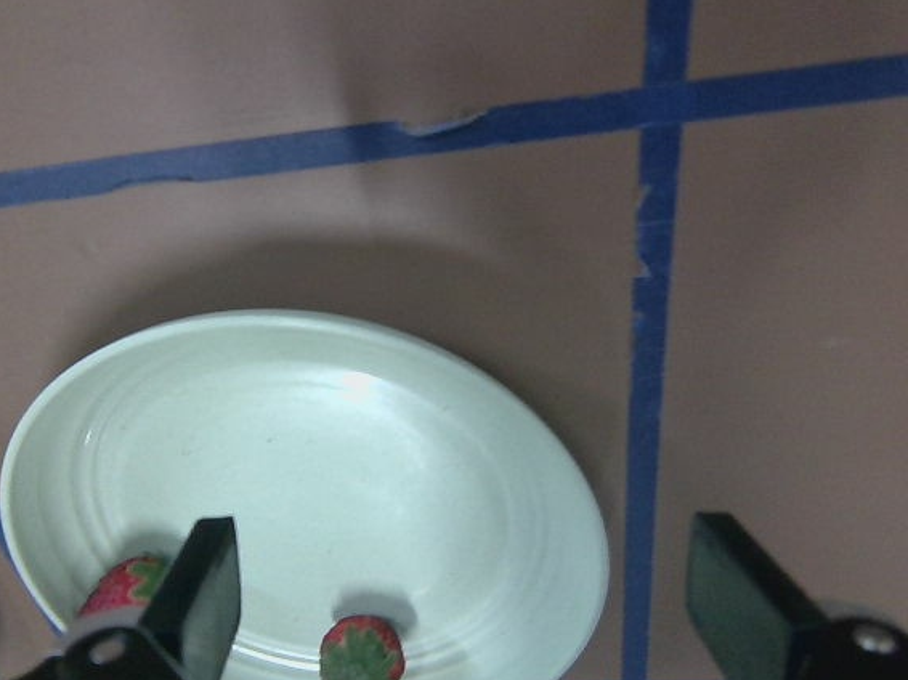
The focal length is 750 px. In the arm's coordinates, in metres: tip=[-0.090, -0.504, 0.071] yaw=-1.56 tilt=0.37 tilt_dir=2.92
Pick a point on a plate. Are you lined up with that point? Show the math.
Plate: pixel (392, 488)
Spot straight below the gripper: (469, 389)
Offset right in the picture ≈ -0.024 m
Offset up in the picture ≈ -0.051 m
Picture right, in the arm's axes = (cos(yaw), sin(yaw)) = (cos(-1.56), sin(-1.56)) = (0.011, -1.000)
Picture up, in the arm's axes = (-sin(yaw), cos(yaw)) = (1.000, 0.011)
Move = offset right × picture right + offset up × picture up = -0.024 × (0.011, -1.000) + (-0.051) × (1.000, 0.011) = (-0.051, 0.023) m
Goal = tip + move = (-0.090, -0.504) + (-0.051, 0.023) = (-0.141, -0.481) m
Length of the move = √((-0.051)² + 0.023²) = 0.056 m
Lined up (within 0.02 m)? 0.056 ≥ 0.02, so no
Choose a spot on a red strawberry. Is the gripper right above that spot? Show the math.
Red strawberry: pixel (360, 650)
Spot straight below the gripper: (469, 389)
Offset right in the picture ≈ -0.036 m
Offset up in the picture ≈ -0.116 m
Picture right, in the arm's axes = (cos(yaw), sin(yaw)) = (cos(-1.56), sin(-1.56)) = (0.011, -1.000)
Picture up, in the arm's axes = (-sin(yaw), cos(yaw)) = (1.000, 0.011)
Move = offset right × picture right + offset up × picture up = -0.036 × (0.011, -1.000) + (-0.116) × (1.000, 0.011) = (-0.116, 0.035) m
Goal = tip + move = (-0.090, -0.504) + (-0.116, 0.035) = (-0.206, -0.469) m
Length of the move = √((-0.116)² + 0.035²) = 0.121 m
Lined up (within 0.02 m)? 0.121 ≥ 0.02, so no
